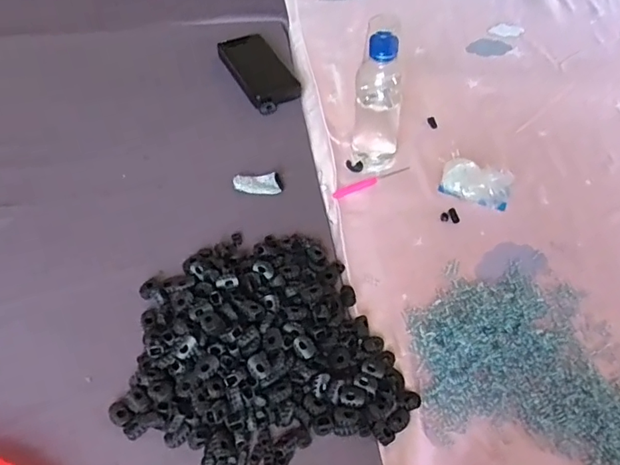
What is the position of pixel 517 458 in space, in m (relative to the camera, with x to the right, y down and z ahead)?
(0.181, 0.197, 0.448)

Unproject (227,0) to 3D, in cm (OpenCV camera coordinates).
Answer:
(-15.1, -42.7, 98.4)

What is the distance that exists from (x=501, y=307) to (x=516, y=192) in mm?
200

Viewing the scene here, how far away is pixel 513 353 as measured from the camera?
49.7cm

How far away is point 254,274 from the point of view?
0.532 metres

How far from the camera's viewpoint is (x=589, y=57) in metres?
0.855

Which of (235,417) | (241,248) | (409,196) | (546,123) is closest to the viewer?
(235,417)

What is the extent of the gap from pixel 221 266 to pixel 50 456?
21.7cm

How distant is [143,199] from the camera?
2.115 feet

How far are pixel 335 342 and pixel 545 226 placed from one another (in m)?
0.306

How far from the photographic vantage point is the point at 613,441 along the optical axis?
442 millimetres

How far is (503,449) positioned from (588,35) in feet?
2.524

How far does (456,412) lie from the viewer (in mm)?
467

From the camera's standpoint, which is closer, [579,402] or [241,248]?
[579,402]

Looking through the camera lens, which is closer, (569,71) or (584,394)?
(584,394)

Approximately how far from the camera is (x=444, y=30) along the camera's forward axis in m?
0.901

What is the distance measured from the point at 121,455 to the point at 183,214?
275 millimetres

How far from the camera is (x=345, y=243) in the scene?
593mm

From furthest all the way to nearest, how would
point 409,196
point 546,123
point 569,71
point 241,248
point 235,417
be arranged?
point 569,71
point 546,123
point 409,196
point 241,248
point 235,417

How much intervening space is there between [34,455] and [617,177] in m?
0.728

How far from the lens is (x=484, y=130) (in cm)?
73.2

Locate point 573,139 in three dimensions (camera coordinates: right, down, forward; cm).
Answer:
(37.3, -13.1, 72.1)
